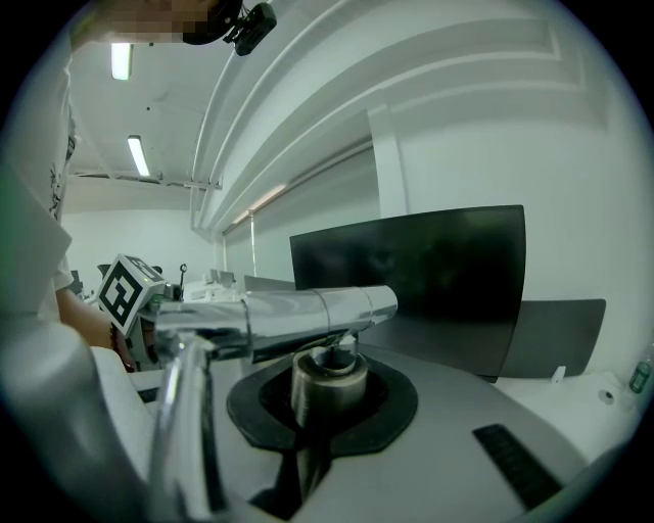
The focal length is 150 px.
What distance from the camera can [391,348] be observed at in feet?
1.089

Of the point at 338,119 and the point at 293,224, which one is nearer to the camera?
the point at 338,119

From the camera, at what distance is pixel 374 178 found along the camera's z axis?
0.739 m

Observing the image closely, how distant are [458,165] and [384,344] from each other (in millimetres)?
572

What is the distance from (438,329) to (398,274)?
145 mm

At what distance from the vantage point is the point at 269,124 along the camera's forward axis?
2.920ft

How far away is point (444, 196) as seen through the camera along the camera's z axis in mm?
398

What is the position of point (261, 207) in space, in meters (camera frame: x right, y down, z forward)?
(-0.775, -0.619, 1.653)

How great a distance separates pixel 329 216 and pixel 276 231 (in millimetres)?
687

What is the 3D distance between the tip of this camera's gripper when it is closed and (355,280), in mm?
282

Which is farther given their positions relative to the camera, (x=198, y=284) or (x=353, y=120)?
(x=198, y=284)

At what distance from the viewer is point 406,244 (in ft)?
0.952

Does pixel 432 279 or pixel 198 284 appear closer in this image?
pixel 432 279

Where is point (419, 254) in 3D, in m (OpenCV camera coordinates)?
(0.178, -0.012, 0.276)

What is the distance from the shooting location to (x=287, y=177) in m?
1.150

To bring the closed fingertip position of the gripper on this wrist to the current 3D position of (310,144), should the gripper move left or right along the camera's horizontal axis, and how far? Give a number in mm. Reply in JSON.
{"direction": "left", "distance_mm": 99}

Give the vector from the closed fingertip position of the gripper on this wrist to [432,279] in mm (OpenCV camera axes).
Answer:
(209, -18, 157)

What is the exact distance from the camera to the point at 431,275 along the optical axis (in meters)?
0.264

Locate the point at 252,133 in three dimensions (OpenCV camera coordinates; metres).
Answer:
(-0.681, -1.162, 1.079)

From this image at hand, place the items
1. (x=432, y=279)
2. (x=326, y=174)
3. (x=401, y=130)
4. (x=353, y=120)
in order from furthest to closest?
1. (x=326, y=174)
2. (x=353, y=120)
3. (x=401, y=130)
4. (x=432, y=279)

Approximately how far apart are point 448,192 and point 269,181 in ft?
4.251

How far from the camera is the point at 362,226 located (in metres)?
0.349

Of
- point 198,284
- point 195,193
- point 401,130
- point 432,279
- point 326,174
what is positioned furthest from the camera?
point 198,284

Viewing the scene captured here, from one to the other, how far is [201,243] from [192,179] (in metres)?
2.505

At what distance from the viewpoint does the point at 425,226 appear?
262 mm

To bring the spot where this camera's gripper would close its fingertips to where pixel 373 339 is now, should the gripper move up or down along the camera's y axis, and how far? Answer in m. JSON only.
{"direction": "down", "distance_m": 0.149}

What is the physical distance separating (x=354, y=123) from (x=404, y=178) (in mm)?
448
